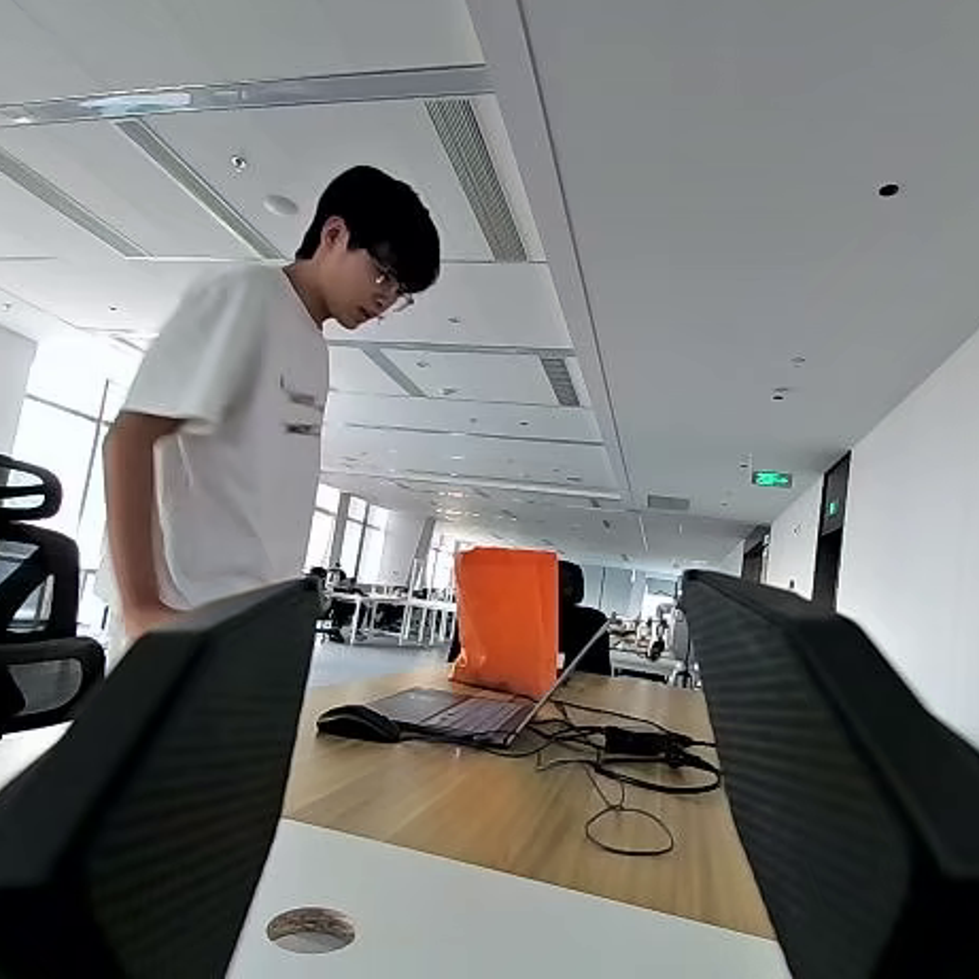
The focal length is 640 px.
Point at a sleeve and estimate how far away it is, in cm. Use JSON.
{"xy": [200, 362], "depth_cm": 93.0}
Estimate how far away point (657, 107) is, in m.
1.60
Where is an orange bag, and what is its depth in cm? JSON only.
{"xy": [497, 648], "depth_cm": 114.0}
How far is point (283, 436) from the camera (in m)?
1.02
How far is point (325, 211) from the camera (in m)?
1.03
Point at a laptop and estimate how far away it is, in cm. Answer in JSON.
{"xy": [436, 712], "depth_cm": 85.4}
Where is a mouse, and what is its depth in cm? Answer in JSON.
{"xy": [347, 723], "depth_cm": 73.1}
